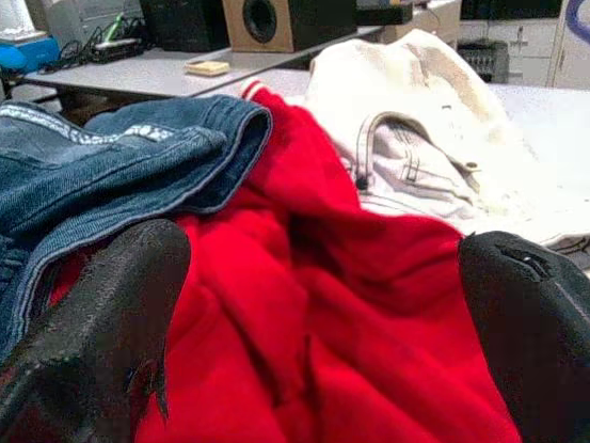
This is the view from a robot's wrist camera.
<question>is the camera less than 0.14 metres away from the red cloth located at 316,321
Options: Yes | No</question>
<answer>No</answer>
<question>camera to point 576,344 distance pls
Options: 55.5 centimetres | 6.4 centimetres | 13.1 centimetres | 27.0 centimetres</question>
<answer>6.4 centimetres</answer>
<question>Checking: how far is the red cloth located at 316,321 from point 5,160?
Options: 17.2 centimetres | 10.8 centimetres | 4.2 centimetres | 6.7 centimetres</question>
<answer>17.2 centimetres</answer>
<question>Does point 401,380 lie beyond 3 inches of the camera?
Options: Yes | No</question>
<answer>Yes</answer>
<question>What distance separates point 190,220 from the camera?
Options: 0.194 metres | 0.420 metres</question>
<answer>0.194 metres</answer>
